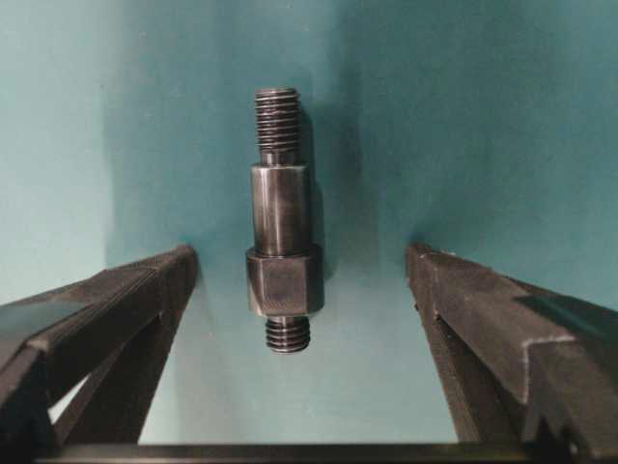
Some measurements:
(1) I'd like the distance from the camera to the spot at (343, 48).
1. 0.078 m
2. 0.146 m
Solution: 2. 0.146 m
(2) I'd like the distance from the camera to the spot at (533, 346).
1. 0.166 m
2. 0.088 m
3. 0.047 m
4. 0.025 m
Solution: 2. 0.088 m
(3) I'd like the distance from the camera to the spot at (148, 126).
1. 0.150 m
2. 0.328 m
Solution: 1. 0.150 m
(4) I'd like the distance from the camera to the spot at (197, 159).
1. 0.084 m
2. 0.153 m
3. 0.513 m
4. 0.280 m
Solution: 2. 0.153 m
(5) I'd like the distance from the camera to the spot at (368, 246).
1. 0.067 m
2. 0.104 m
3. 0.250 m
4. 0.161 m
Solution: 4. 0.161 m
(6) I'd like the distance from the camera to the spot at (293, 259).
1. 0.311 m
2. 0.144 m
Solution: 2. 0.144 m
